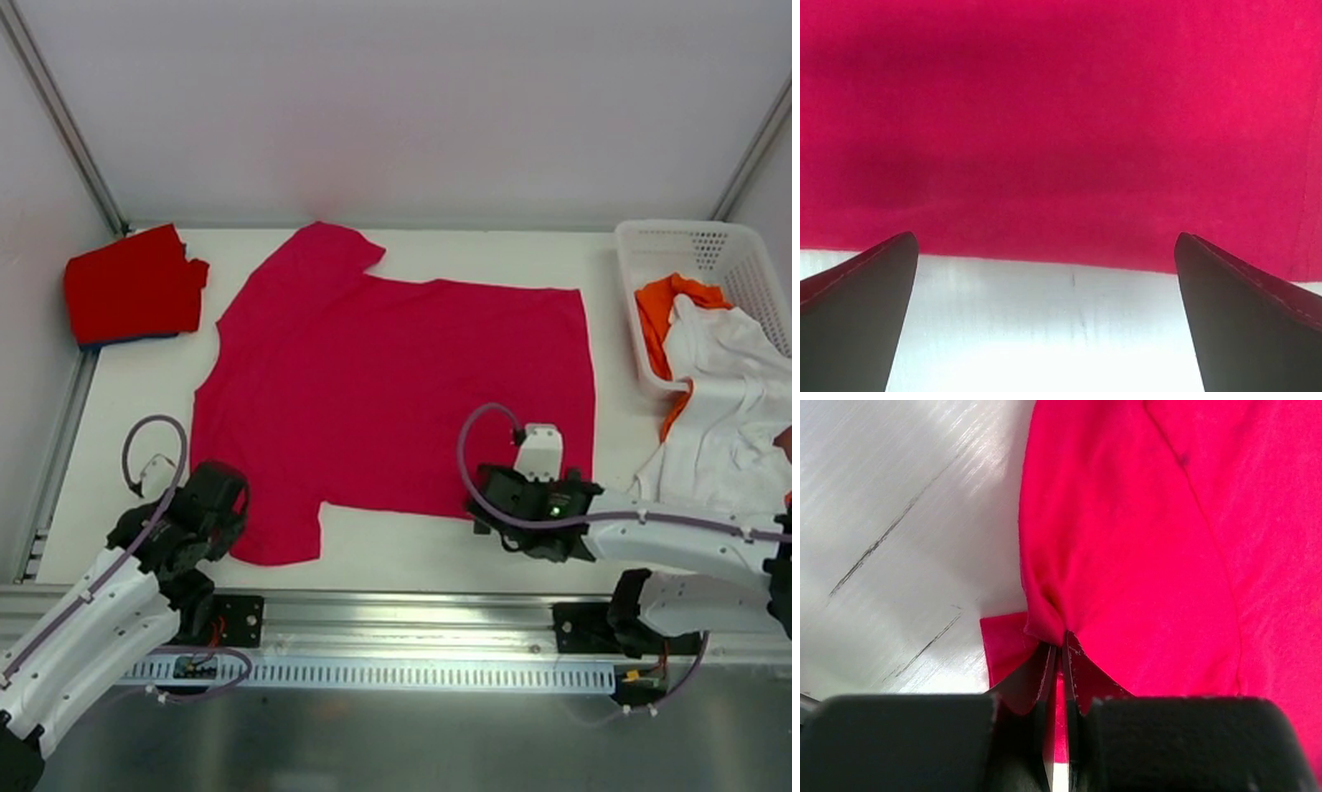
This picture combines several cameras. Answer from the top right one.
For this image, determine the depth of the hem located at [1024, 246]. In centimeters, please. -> 17
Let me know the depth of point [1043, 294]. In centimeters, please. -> 18
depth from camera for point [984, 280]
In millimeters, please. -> 177
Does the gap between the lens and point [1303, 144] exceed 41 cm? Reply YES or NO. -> NO.
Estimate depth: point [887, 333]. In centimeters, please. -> 12
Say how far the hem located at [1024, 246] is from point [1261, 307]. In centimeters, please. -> 10
